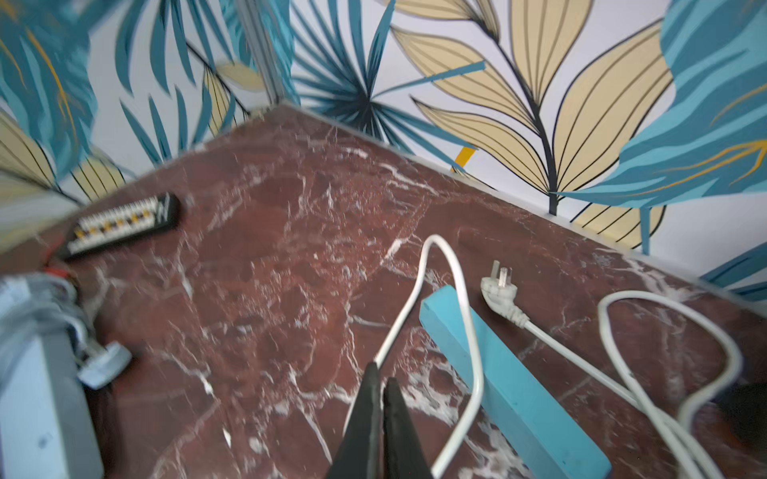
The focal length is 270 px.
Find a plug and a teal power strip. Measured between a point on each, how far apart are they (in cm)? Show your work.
Plug: pixel (499, 291), depth ≈ 27.2 cm
Teal power strip: pixel (557, 451), depth ≈ 17.8 cm
Gap in the image plane ≈ 8.1 cm
Depth gap = 27.2 - 17.8 = 9.4 cm
Straight-line distance = √(gap in the image plane² + depth gap²) = √(8.1² + 9.4²) = 12.4 cm
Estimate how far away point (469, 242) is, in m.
0.349
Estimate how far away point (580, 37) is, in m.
0.274
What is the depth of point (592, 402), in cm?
23.5
